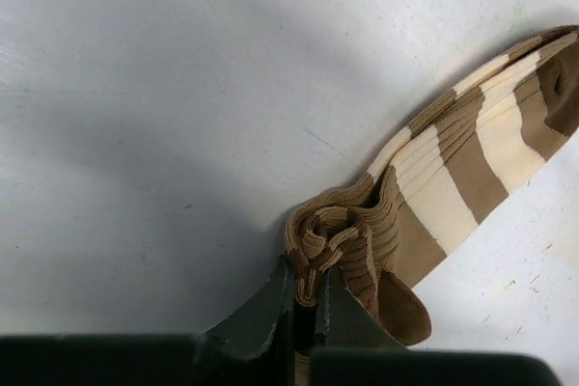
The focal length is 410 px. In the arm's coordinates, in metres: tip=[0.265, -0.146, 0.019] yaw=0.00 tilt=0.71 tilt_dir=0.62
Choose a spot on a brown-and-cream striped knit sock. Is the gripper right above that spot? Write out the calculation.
Brown-and-cream striped knit sock: pixel (483, 138)
Spot straight below the gripper: (295, 249)
Gap right in the image ≈ 0.097 m
Gap up in the image ≈ 0.030 m
Image right, in the arm's axes = (cos(yaw), sin(yaw)) = (cos(0.00), sin(0.00)) = (1.000, 0.000)
Image up, in the arm's axes = (-sin(yaw), cos(yaw)) = (0.000, 1.000)
Move = gap right × image right + gap up × image up = 0.097 × (1.000, 0.000) + 0.030 × (0.000, 1.000) = (0.097, 0.030) m
New position = tip + move = (0.265, -0.146) + (0.097, 0.030) = (0.362, -0.116) m
Length of the move = √(0.097² + 0.030²) = 0.102 m
Lined up (within 0.02 m)? 0.102 ≥ 0.02, so no
